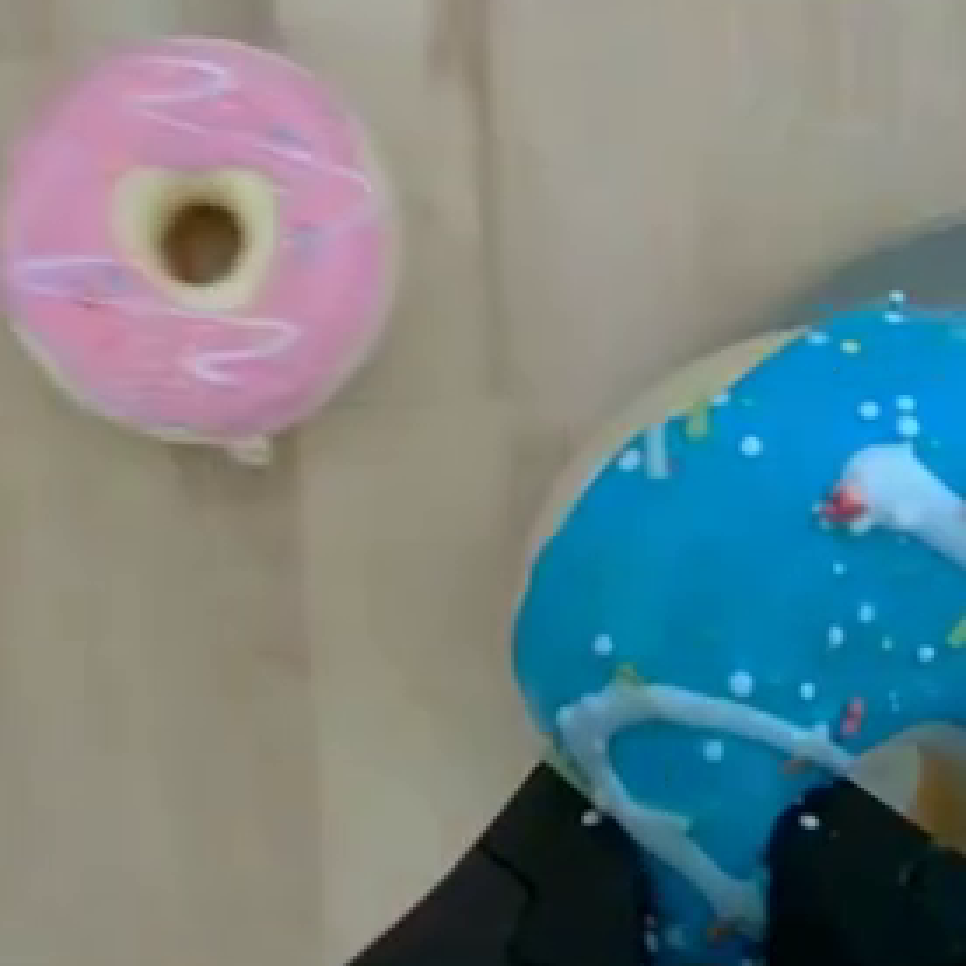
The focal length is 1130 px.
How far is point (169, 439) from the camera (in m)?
0.240
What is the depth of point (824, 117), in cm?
26.6
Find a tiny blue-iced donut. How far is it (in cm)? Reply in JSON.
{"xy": [915, 526], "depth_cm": 8.1}
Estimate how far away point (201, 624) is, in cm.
26.0
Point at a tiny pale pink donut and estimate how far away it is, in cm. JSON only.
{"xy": [190, 117], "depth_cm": 22.4}
